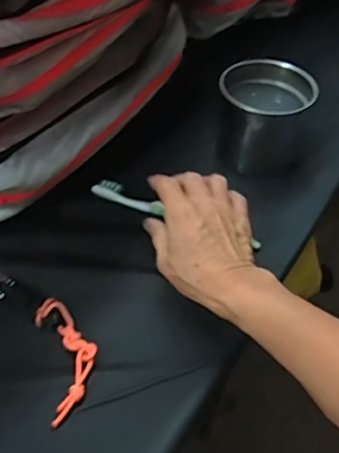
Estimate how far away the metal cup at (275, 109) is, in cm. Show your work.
Endpoints: (267, 58), (267, 174)
True size ≈ 13.1 cm
Apparent size = 174 − 58 = 116 px
Focal length ≈ 520 px
Distance from the camera = focal length × true size / apparent size = 520 × 13.1 / 116 = 58.7 cm
